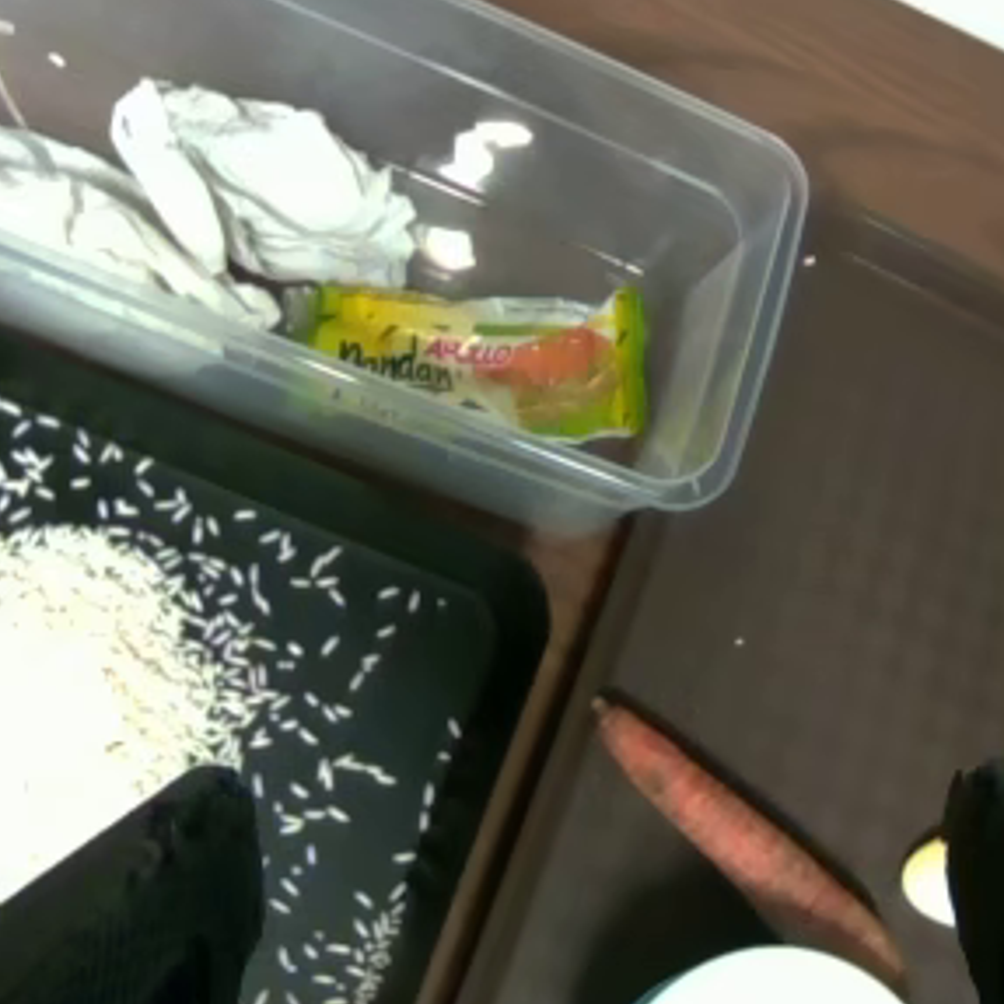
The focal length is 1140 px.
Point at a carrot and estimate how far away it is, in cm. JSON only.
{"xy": [809, 907], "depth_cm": 36.7}
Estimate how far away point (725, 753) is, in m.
0.400
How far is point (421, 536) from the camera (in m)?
0.383
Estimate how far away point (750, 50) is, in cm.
50.6
